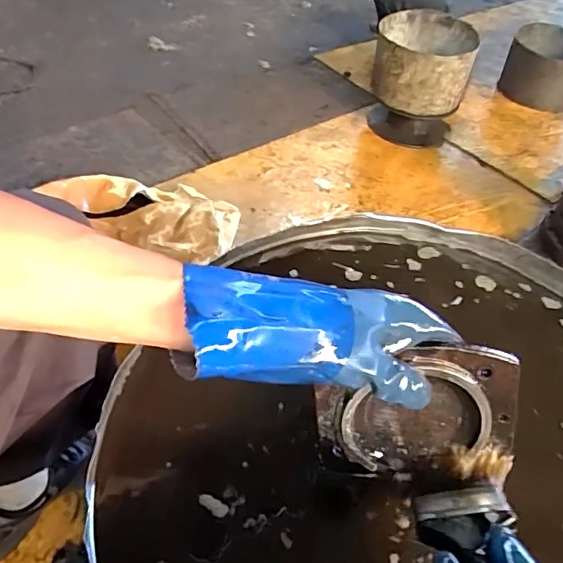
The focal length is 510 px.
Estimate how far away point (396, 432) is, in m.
0.407
